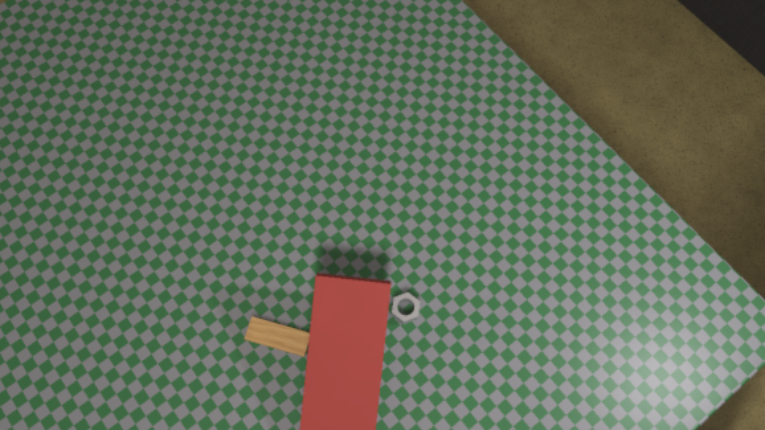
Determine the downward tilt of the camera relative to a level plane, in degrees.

70 deg

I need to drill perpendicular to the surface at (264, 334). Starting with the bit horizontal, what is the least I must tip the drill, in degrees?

90 deg

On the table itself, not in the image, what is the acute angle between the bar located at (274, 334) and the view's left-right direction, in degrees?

15 deg

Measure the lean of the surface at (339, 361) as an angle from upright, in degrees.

66 deg

